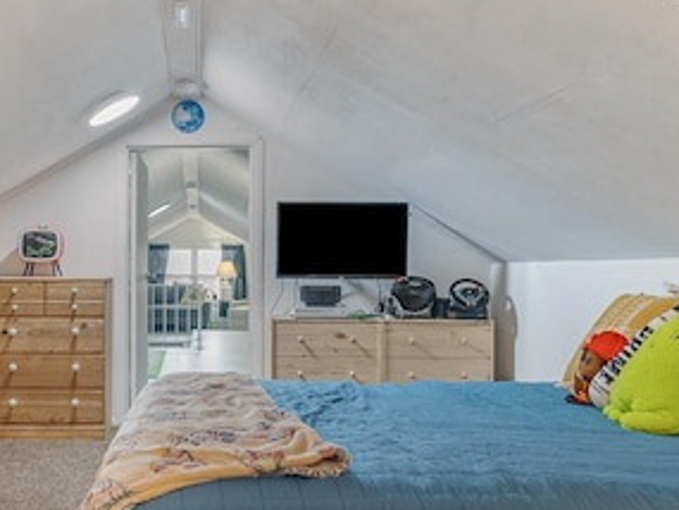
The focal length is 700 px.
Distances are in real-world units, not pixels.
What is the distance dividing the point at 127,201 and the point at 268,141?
3.44 feet

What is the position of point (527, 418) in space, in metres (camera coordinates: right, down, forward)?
(0.55, 0.51, 2.32)

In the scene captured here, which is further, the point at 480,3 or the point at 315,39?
the point at 315,39

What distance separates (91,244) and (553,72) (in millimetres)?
3265

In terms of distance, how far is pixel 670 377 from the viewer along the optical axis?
2.23 m

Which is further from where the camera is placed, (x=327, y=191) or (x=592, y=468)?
(x=327, y=191)

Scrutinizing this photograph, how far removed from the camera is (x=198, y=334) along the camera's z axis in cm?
1023

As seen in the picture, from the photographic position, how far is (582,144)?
271 cm

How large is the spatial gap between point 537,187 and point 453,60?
3.12 ft

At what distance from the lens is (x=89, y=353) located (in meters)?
4.07

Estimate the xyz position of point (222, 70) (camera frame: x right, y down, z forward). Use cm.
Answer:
(-68, -105, 394)

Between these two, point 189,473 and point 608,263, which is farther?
point 608,263

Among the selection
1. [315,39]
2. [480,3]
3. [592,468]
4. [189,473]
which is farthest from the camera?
[315,39]

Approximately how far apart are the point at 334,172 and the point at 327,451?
3443 mm

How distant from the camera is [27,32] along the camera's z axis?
257 centimetres

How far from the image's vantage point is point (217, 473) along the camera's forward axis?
142 centimetres

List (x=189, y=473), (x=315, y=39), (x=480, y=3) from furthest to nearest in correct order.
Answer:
(x=315, y=39)
(x=480, y=3)
(x=189, y=473)

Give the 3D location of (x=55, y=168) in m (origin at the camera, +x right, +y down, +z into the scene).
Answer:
(-1.96, -0.61, 4.53)

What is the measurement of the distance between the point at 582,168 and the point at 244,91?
2035 mm

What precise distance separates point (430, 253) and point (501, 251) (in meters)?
0.46

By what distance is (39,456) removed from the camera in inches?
143

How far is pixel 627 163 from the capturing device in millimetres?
2676

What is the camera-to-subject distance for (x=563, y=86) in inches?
94.2
